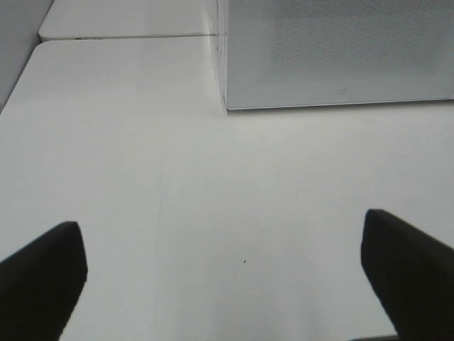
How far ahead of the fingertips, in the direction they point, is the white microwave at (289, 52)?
About 38 centimeters
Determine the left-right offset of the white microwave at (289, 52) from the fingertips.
9 centimeters to the right
